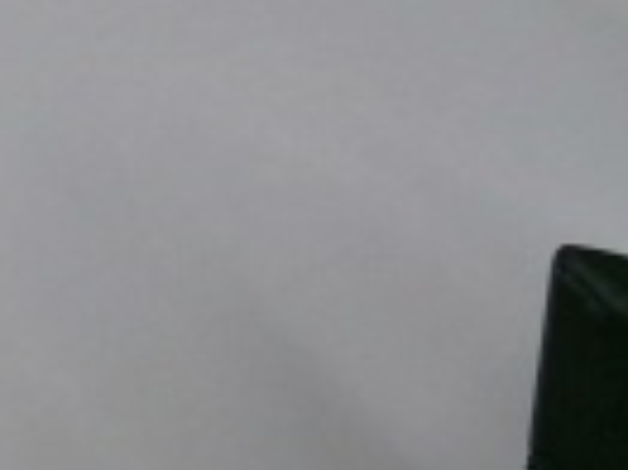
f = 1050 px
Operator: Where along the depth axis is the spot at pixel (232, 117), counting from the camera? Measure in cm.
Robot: 30.6 cm
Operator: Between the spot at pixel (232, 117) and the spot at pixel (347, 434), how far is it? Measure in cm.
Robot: 10.3 cm
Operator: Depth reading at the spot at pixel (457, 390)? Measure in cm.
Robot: 26.6 cm
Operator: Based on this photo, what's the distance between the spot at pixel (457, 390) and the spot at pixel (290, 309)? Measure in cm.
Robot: 4.5 cm
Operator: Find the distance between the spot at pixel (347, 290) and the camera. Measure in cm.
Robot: 27.8 cm
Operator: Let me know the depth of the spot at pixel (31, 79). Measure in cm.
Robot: 29.9 cm
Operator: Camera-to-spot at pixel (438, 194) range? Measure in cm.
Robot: 30.5 cm
